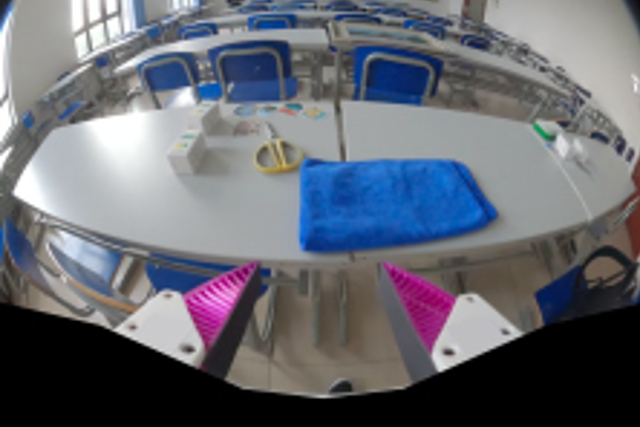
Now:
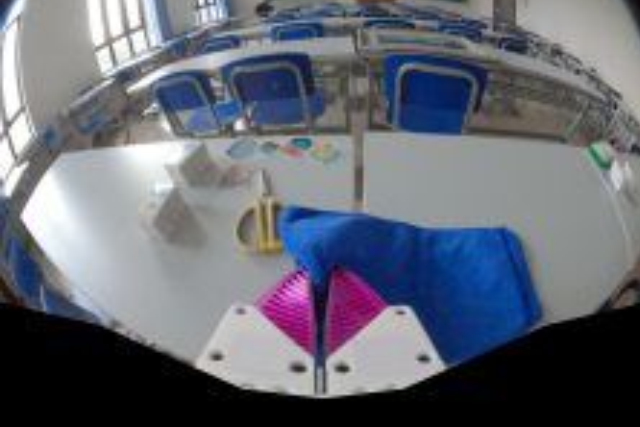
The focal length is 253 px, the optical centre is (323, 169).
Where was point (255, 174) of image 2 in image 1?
[261, 126]
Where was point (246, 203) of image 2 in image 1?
[259, 143]
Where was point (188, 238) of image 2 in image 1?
[214, 169]
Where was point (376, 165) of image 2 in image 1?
[352, 121]
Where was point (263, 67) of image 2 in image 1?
[248, 51]
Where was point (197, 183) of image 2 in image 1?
[213, 133]
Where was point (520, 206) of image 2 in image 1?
[461, 151]
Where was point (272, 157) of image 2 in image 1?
[272, 115]
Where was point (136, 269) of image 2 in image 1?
[166, 198]
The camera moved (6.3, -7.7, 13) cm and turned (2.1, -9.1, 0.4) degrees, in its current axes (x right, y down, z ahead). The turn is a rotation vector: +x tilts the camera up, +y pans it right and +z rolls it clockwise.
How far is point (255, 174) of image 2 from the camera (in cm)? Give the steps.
Same point in image 1: (261, 126)
Lens distortion: small
Without the rotation = (261, 126) rotated by (-2.1, 9.1, -0.4) degrees = (302, 137)
Shift in x = 302 - 255 = 47 px
Pixels from centre = 302 - 323 = -21 px
Depth = (focal length * move right - pixels from centre * move ahead) / shift = (253 * 6.3 - (-21) * 13) / 47 = (1593.9 - (-273)) / 47 = 1866.9 / 47 = 39.7 cm
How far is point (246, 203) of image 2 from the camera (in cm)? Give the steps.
Same point in image 1: (259, 143)
Lens distortion: small
Without the rotation = (259, 143) rotated by (-2.1, 9.1, -0.4) degrees = (300, 153)
Shift in x = 300 - 246 = 54 px
Pixels from centre = 300 - 323 = -23 px
Depth = (focal length * move right - pixels from centre * move ahead) / shift = (253 * 6.3 - (-23) * 13) / 54 = (1593.9 - (-299)) / 54 = 1892.9 / 54 = 35.1 cm
